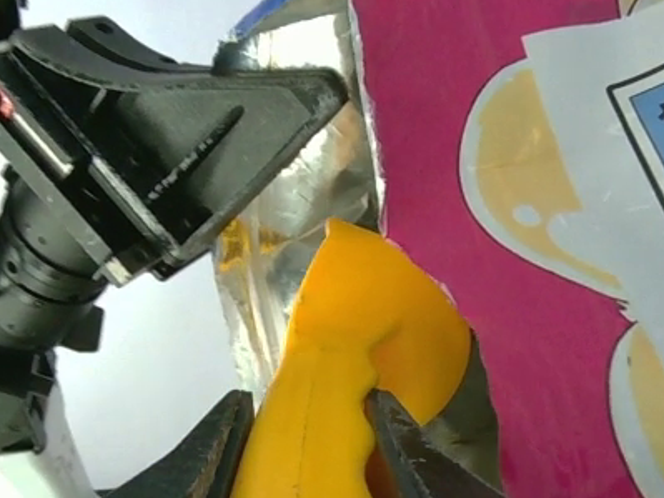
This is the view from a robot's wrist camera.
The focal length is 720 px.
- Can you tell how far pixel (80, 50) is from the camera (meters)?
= 0.265
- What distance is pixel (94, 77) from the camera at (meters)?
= 0.251
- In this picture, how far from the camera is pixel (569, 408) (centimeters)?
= 15.5
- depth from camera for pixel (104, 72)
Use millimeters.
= 256
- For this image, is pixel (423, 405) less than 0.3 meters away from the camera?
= yes
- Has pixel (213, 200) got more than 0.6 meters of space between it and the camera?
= no
